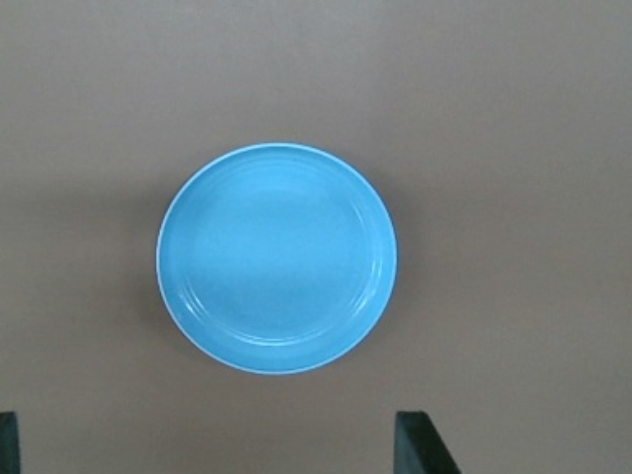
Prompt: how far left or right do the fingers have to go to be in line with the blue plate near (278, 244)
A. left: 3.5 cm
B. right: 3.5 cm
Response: B.

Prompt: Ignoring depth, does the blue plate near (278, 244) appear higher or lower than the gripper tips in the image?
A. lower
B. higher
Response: B.

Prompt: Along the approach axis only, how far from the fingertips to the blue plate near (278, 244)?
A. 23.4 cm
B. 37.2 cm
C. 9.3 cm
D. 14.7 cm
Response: B.

